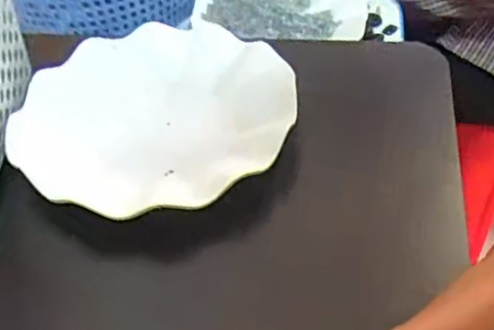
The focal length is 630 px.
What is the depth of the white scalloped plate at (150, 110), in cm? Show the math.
Edge pixels: (4, 141), (297, 97)
Real span ≈ 20.8 cm
Span in pixels = √((297 − 4)² + (141 − 97)²) = 296 px
Depth = focal length × real span / span in pixels = 630 × 20.8 / 296 = 44.3 cm
